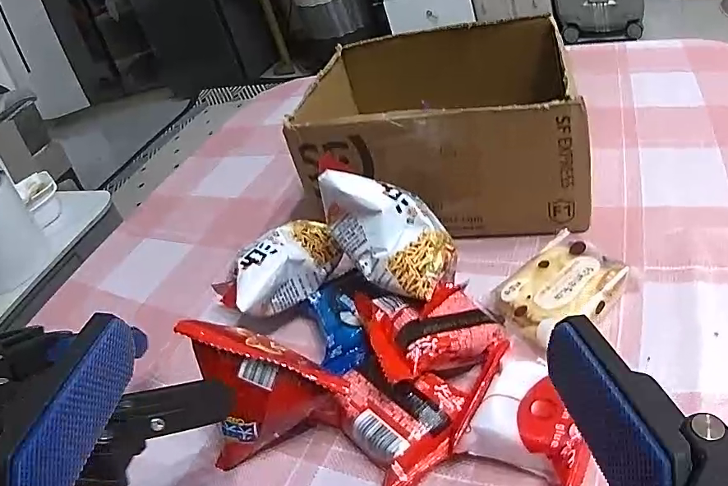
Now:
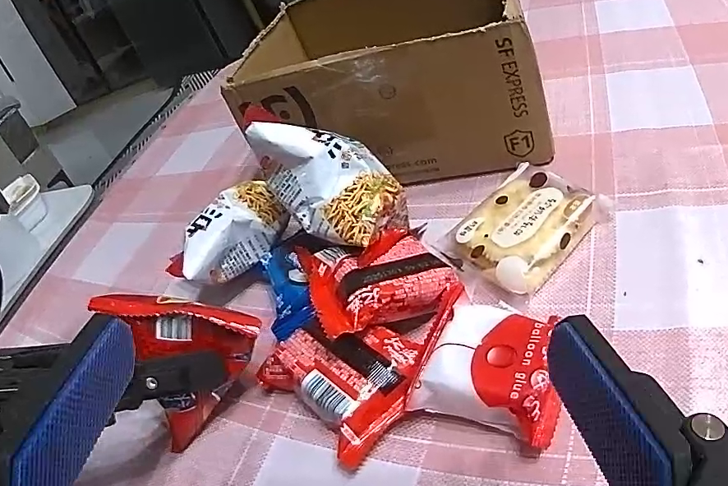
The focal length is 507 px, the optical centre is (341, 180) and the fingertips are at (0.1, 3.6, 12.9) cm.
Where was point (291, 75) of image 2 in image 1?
[356, 124]
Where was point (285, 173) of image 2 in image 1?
[351, 222]
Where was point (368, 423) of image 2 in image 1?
[415, 462]
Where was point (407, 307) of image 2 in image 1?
[458, 358]
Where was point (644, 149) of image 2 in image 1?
[672, 225]
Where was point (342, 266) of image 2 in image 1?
[401, 316]
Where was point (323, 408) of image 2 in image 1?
[374, 446]
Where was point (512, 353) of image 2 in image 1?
[552, 407]
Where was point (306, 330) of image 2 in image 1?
[360, 372]
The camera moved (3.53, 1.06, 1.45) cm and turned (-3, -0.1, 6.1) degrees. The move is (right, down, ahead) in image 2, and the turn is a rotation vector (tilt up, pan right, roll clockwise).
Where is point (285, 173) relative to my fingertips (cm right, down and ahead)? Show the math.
In image 1: (351, 222)
Lens distortion: small
With the camera's turn undone = (351, 222) rotated by (3, 0.1, -6.1) degrees = (355, 194)
Shift in x = 355 − 285 = 70 px
Pixels from centre = 355 − 341 = 14 px
Depth = (focal length × move right − pixels from centre × move ahead) / shift = (507 × 3.53 − 14 × 1.45) / 70 = (1789.71 − 20.3) / 70 = 1769.41 / 70 = 25.3 cm
Right of the camera = (x − centre x) × depth / focal length = (285 − 341) × 25.3 / 507 = -2.8 cm
Down from the camera = (y − centre y) × depth / focal length = (173 − 180) × 25.3 / 507 = -0.3 cm
From the fingertips = (right, down, depth) − fingertips = (-2.8, -0.3, 25.3) − (0.1, 3.6, 12.9) = (-2.9, -3.9, 12.4) cm
Would the fingertips close on that exact spot? no
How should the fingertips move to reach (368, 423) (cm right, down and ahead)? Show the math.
In image 1: (415, 462)
Lens distortion: too large to triangulate
Depth ≈ 19.0 cm
Right of the camera ≈ 1.1 cm
Down from the camera ≈ 10.0 cm
From the fingertips = (right, down, depth) − fingertips = (1.1, 10.0, 19.0) − (0.1, 3.6, 12.9) = (1.0, 6.4, 6.1) cm
Would the fingertips close on that exact spot? no
